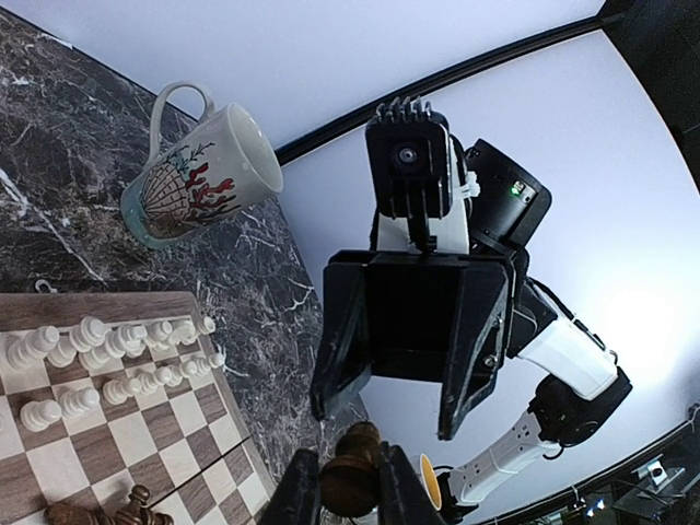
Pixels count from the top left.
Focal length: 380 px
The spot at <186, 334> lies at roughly 247 millimeters from the camera.
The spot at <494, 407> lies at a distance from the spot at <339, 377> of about 726 millimeters.
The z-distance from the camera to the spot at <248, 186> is 293 millimeters.
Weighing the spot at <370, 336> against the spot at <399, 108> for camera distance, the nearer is the spot at <399, 108>.
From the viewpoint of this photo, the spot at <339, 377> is 149 millimeters away.
